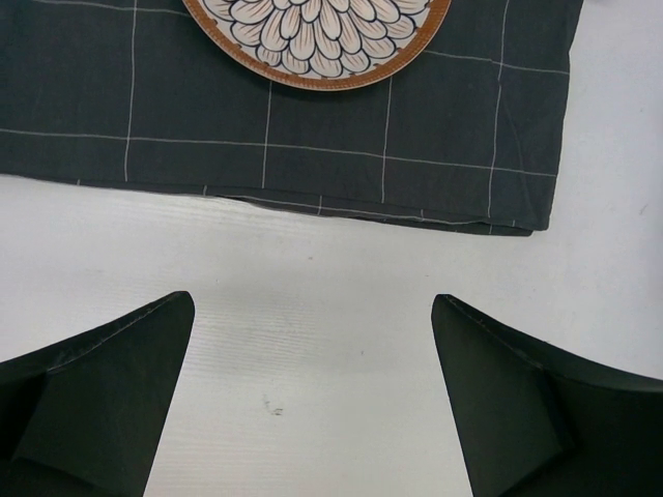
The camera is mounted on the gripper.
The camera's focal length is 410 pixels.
closer to camera (pixel 105,229 vs pixel 447,238): pixel 105,229
pixel 447,238 to pixel 252,112 straight line: 0.19 metres
Euclidean pixel 242,20–pixel 83,463: 0.29 metres
range to pixel 379,431: 0.35 metres
